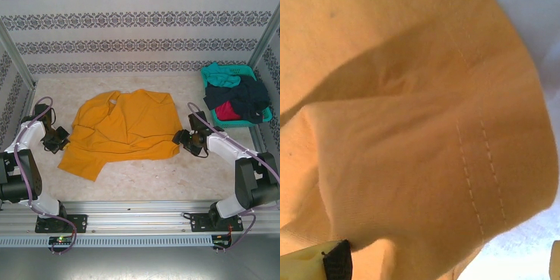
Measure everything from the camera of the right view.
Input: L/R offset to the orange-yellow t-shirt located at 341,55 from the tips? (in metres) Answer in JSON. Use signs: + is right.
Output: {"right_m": -0.054}
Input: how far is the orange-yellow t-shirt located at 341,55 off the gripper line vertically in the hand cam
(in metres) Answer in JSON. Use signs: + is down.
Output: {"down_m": -0.046}
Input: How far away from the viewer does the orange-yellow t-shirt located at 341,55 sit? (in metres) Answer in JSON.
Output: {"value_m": 0.149}
